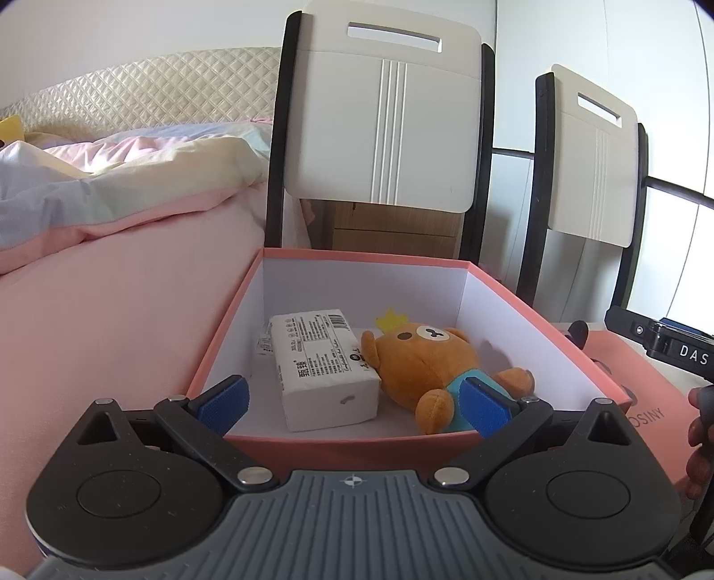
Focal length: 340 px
Fingers open to 12 cm. Is the white tissue pack too wide for them?

No

Judging by the image, which way, down or up, should the box at (440, 292) go to reach the white tissue pack?

Down

When the brown plush bear is the comparison point, does the box at (440, 292) sit closer to the camera or farther from it?

Farther

Moving the white tissue pack toward the box at (440, 292): is that a move to the left or to the right in this view?

Right

The white tissue pack is fixed. To meet it, should the box at (440, 292) go farther from the camera or closer to the camera? Reply with one of those two words.

Closer

